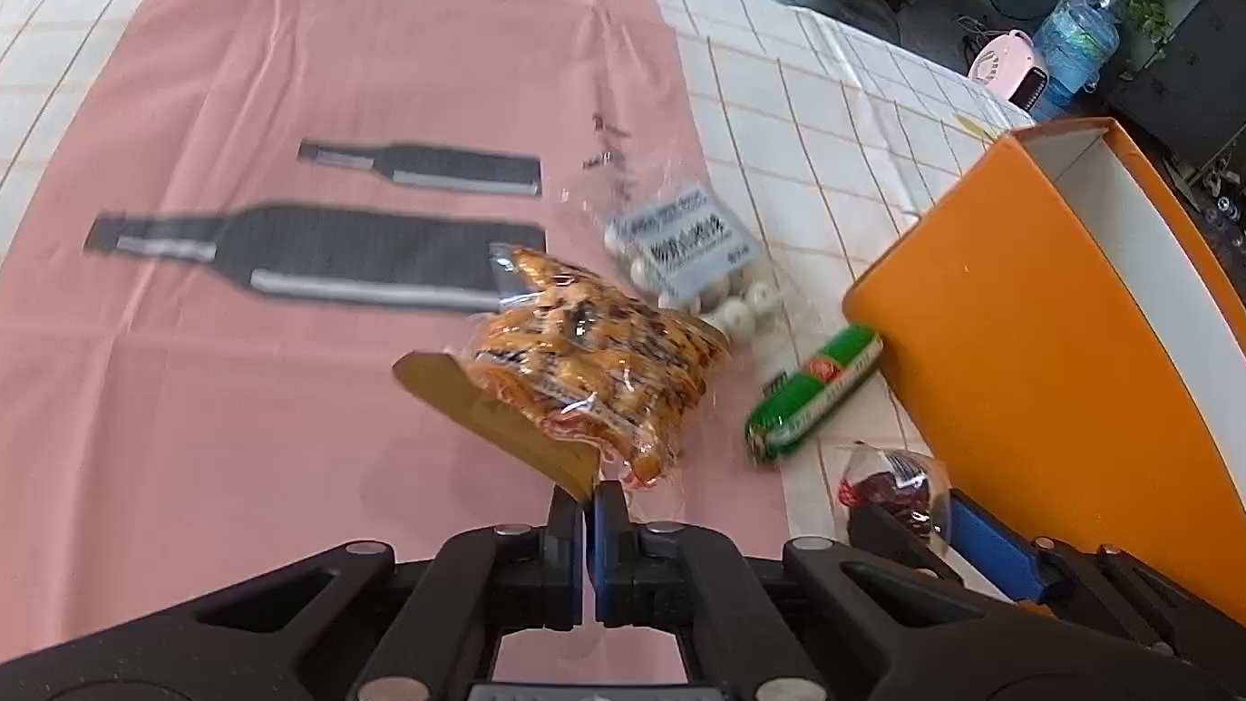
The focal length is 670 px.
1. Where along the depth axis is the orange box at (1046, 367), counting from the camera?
20.9 centimetres
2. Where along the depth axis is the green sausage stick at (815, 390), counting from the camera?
23.0 centimetres
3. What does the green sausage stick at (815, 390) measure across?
2.1 centimetres
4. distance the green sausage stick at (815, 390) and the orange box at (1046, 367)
9.2 centimetres
